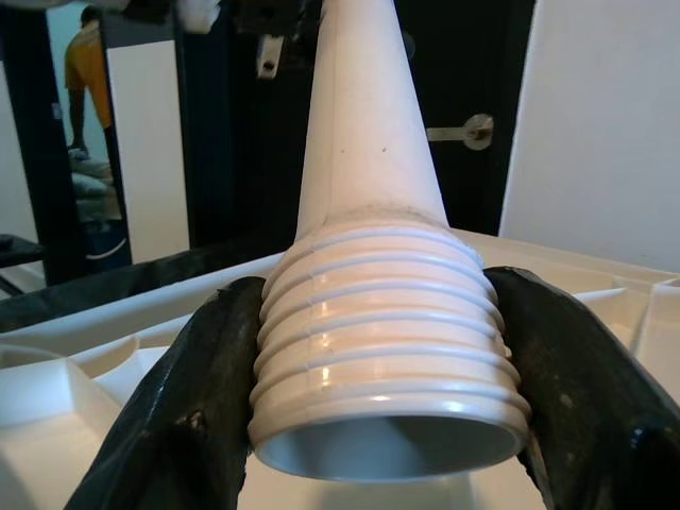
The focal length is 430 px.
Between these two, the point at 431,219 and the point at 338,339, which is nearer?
the point at 338,339

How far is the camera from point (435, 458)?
0.273ft

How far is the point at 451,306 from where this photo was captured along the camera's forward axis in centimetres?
6.9

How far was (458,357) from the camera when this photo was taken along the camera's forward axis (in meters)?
0.063

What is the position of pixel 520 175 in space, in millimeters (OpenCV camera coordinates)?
(289, -118, 686)

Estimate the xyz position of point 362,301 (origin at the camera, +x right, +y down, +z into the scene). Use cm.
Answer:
(0.4, 0.8, 6.7)

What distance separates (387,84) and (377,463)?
0.092 metres

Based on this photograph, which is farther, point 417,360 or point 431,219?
point 431,219

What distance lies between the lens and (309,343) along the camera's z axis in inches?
2.60

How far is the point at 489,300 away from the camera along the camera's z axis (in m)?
0.078

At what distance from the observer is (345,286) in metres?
0.068

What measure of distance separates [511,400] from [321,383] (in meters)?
0.029

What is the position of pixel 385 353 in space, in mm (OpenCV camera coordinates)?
(7, 15, 62)

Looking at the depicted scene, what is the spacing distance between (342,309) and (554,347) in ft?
0.110

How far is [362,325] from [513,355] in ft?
0.096

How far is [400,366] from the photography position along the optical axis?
0.060 metres

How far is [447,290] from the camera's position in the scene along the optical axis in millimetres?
70

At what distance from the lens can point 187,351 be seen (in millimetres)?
68
